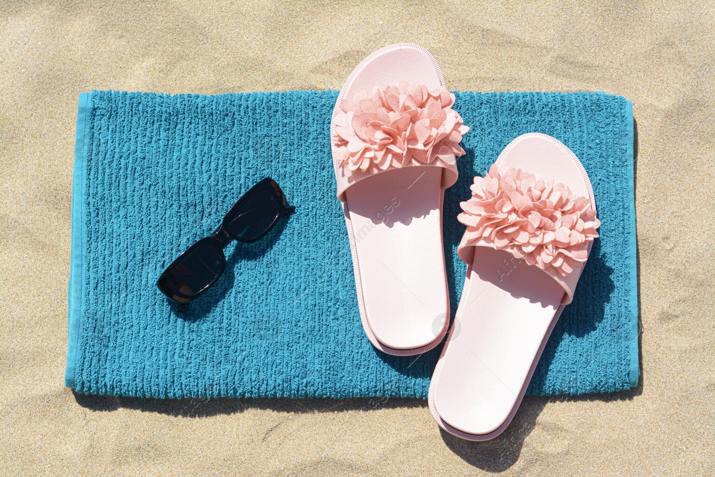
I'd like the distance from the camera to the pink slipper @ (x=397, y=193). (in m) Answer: Close to 0.507 meters.
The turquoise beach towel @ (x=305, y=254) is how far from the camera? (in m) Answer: Roughly 0.516 meters.
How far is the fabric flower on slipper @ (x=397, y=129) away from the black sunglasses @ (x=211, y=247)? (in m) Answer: 0.185 meters
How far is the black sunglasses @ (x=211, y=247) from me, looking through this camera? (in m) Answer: I'd say 0.504 meters.
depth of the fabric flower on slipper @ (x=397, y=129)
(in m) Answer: Approximately 0.462 meters.
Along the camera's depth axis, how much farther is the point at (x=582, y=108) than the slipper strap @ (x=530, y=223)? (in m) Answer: Close to 0.072 meters.
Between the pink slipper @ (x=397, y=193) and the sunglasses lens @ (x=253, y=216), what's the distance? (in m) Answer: About 0.124 meters apart.
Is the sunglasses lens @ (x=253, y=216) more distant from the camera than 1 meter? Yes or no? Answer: no
